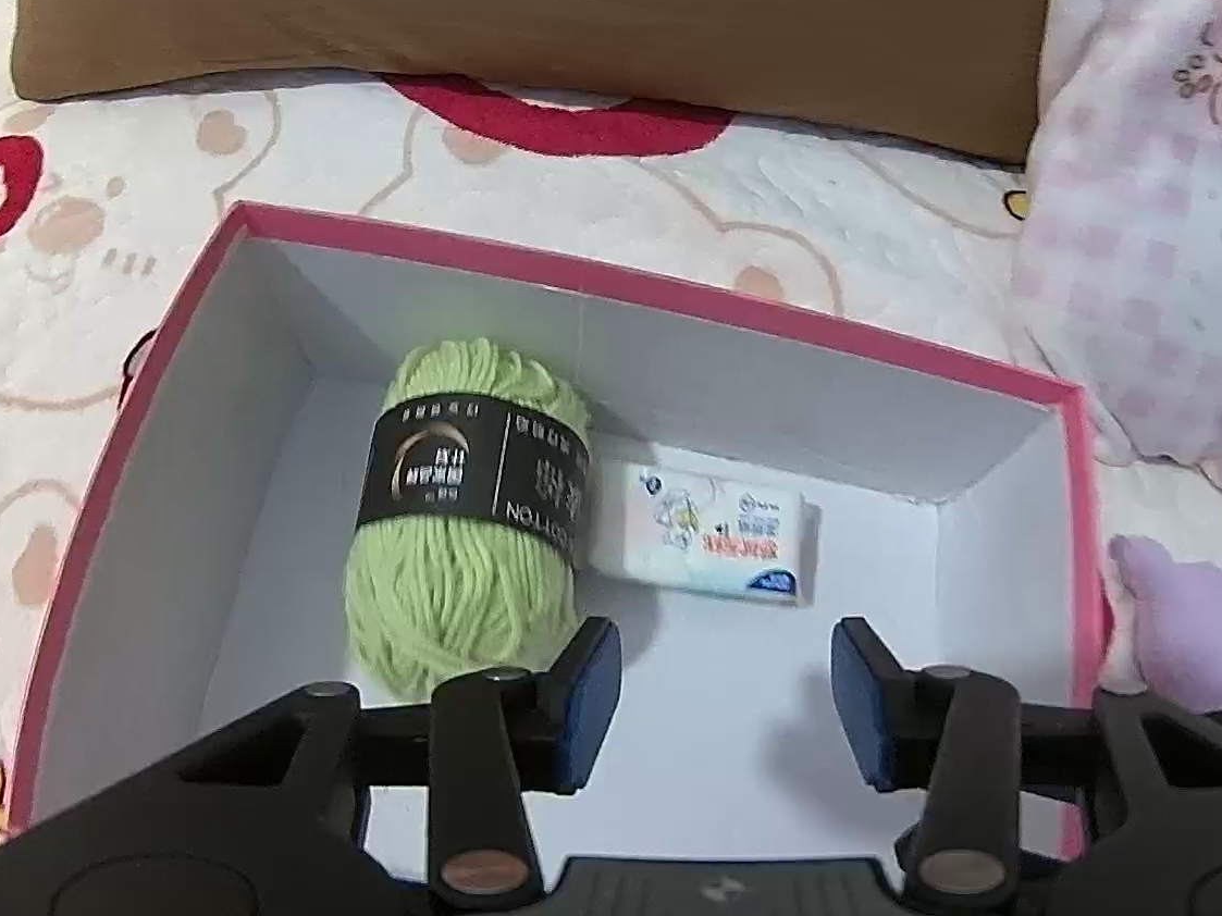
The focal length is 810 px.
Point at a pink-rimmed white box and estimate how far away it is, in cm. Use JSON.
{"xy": [165, 386], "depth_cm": 20.1}
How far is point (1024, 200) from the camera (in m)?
0.401
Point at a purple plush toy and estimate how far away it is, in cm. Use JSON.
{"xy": [1205, 631], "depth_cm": 30.8}
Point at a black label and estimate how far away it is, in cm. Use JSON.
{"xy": [464, 466], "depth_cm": 23.3}
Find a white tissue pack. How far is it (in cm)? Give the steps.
Location: (720, 539)
Edges: (688, 592), (712, 477)
Size in pixels = √((712 - 688)² + (592 - 477)²) = 117 px
Actual size ≈ 4.4 cm
Depth = focal length × actual size / size in pixels = 810 × 4.4 / 117 = 30.5 cm
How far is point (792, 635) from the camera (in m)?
0.305
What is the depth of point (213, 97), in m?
0.345
